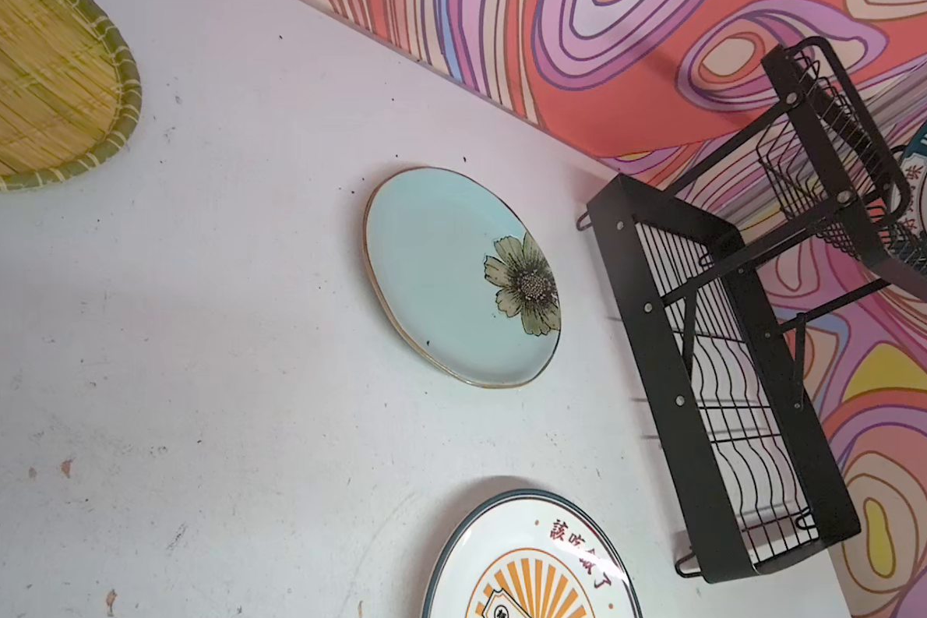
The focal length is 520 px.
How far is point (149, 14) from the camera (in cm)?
37.2
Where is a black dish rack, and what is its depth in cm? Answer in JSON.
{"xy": [758, 482], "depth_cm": 60.7}
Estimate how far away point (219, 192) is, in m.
0.35
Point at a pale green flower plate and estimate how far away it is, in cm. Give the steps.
Position in the image: (457, 265)
Edges: (393, 176), (529, 380)
Span in pixels = √((529 - 393)² + (380 - 176)²) = 245 px
True span ≈ 19.8 cm
Depth = focal length × true span / span in pixels = 520 × 19.8 / 245 = 42.0 cm
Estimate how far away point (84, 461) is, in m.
0.25
